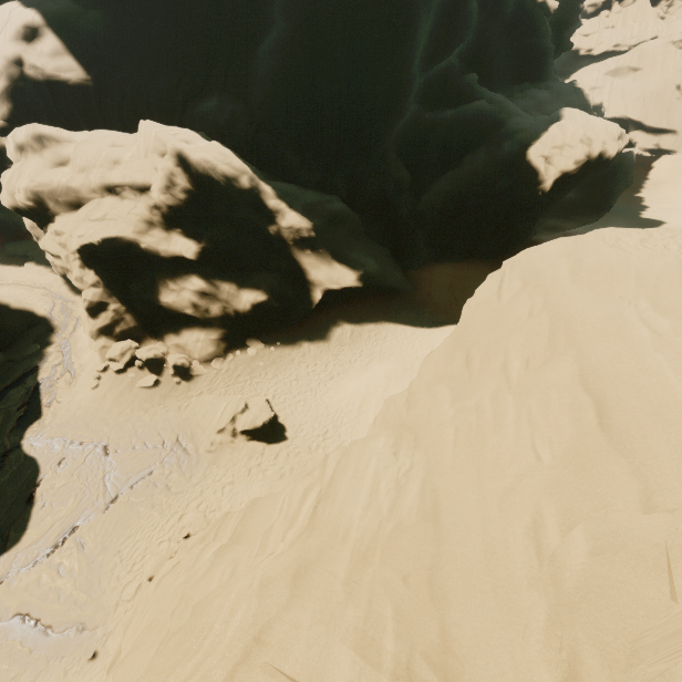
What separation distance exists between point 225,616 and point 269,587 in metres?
0.75

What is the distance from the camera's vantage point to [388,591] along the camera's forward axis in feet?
21.5

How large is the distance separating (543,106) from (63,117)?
43.9 metres

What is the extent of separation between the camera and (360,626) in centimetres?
522

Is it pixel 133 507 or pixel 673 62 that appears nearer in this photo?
pixel 133 507

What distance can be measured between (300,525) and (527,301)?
924 centimetres

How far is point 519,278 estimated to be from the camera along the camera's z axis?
12054mm

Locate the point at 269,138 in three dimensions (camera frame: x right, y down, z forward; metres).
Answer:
(-5.98, -16.86, 29.41)

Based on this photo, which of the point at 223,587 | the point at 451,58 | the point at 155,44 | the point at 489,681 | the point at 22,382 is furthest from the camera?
the point at 451,58

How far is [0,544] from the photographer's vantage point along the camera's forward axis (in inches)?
518

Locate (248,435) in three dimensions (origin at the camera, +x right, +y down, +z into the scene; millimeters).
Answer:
(-4562, 4657, 17381)

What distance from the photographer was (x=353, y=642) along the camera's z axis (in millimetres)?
4912

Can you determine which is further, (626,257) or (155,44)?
(155,44)

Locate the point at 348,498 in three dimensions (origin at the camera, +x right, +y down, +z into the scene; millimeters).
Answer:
(179, 4062, 9142)

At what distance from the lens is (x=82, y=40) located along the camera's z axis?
87.3 feet

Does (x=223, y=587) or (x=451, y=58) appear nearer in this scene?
(x=223, y=587)

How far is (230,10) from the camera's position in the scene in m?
29.4

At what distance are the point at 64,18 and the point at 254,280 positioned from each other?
25.8 meters

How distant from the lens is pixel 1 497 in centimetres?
1453

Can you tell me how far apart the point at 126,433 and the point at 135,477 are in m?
2.80

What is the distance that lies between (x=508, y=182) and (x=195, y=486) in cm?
2972

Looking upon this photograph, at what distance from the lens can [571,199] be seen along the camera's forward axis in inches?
1189

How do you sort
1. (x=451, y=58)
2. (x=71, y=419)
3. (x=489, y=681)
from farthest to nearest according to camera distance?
1. (x=451, y=58)
2. (x=71, y=419)
3. (x=489, y=681)
